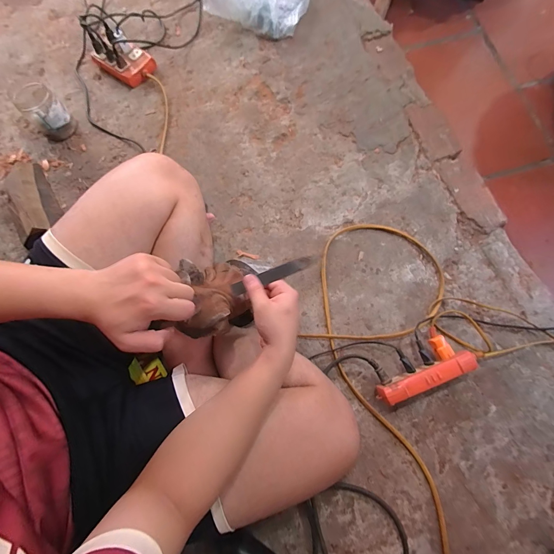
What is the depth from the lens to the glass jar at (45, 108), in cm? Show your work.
Edges: (22, 86), (68, 138)
Physical span across the view ≈ 18.4 cm
Apparent span = √((68 - 22)² + (138 - 86)²) = 69 px
Focal length ≈ 290 px
Depth = focal length × physical span / apparent span = 290 × 18.4 / 69 = 77.3 cm
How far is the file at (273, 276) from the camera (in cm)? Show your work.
Edges: (232, 292), (314, 258)
Physical span across the view ≈ 13.2 cm
Apparent span = √((314 - 232)² + (292 - 258)²) = 89 px
Depth = focal length × physical span / apparent span = 290 × 13.2 / 89 = 43.0 cm
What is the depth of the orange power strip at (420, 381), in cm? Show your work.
Edges: (379, 398), (475, 357)
Physical span across the view ≈ 21.0 cm
Apparent span = √((475 - 379)² + (398 - 357)²) = 104 px
Depth = focal length × physical span / apparent span = 290 × 21.0 / 104 = 58.6 cm
